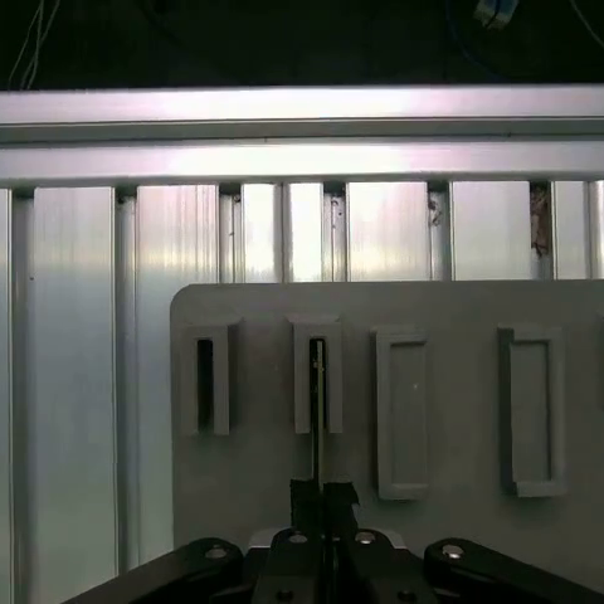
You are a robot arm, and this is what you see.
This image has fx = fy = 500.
**wondering how long the narrow slotted block near (531, 351) is**
5.8 cm

